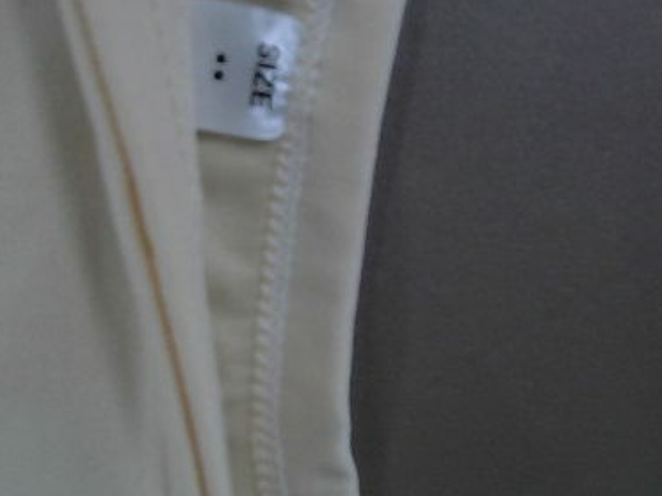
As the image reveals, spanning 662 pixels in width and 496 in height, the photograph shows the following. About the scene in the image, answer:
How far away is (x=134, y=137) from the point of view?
12.5cm

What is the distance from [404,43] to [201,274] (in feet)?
0.165

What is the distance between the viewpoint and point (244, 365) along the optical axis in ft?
0.436

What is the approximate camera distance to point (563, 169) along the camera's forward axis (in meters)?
0.139

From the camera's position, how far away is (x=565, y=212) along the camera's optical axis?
14.0cm

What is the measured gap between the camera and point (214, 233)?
133mm

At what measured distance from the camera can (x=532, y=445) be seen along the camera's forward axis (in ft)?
0.462

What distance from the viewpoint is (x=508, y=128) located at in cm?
13.9

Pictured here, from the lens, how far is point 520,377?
0.460 ft

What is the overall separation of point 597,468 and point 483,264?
1.66 inches

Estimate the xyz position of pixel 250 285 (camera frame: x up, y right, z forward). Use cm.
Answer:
(-0.6, -1.3, 13.3)

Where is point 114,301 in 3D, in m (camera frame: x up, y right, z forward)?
(-0.009, -0.034, 0.133)

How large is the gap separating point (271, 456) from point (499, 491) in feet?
0.134

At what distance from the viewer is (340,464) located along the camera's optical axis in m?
0.136

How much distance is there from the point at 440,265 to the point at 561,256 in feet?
0.069

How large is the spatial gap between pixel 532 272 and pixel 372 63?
44mm

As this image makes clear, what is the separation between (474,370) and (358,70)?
0.177 feet

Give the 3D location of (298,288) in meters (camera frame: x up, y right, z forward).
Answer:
(-0.007, -0.005, 0.134)
